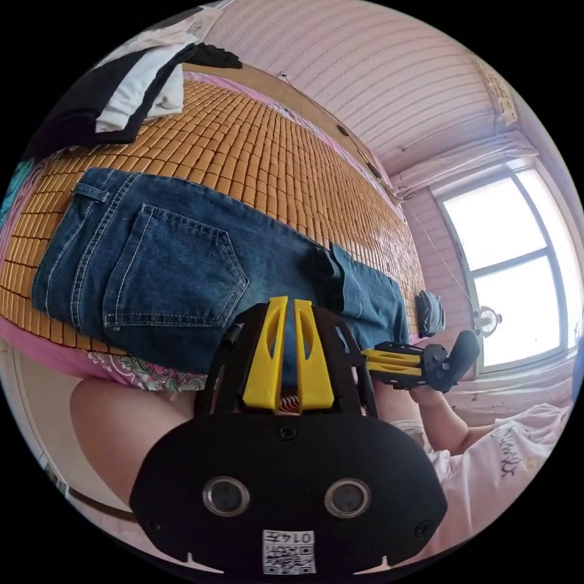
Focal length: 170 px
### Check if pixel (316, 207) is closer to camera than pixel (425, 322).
Yes

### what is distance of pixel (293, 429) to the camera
0.047m

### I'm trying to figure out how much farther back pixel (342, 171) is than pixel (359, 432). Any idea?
0.671m

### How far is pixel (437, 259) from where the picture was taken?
1.730m

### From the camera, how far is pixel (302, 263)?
0.355m

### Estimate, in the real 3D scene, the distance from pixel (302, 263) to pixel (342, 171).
0.714m

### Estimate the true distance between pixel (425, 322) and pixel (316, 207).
0.936m

